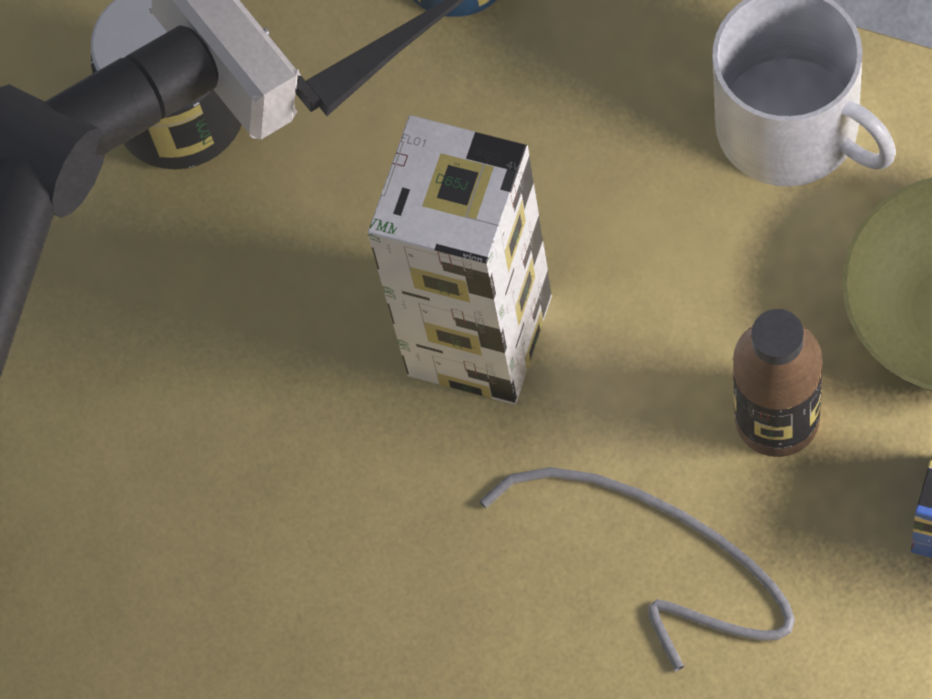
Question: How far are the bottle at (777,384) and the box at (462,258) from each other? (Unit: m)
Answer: approx 0.21 meters

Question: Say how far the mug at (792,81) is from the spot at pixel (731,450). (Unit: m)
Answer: That's roughly 0.25 meters.

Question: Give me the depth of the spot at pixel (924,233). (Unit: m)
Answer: Maybe 2.08 meters.

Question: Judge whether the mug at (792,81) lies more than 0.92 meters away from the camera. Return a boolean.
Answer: True

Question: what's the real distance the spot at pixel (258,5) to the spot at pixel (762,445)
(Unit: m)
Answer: It's about 0.45 meters.

